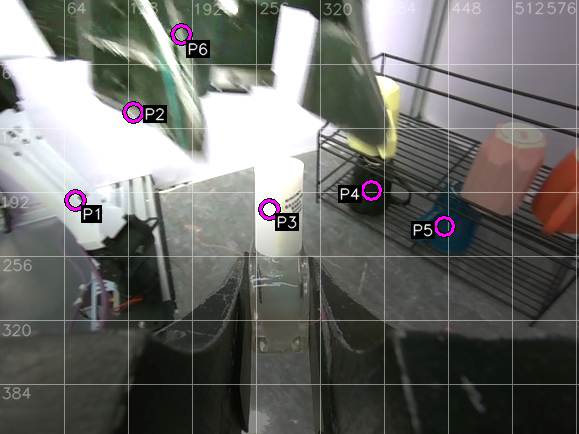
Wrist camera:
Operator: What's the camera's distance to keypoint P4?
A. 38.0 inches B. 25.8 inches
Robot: B
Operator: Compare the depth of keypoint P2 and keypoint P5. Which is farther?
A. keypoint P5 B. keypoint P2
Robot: A
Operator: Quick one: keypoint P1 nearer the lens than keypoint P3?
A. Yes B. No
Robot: B
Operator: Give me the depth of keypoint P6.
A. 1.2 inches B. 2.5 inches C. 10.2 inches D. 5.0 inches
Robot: D
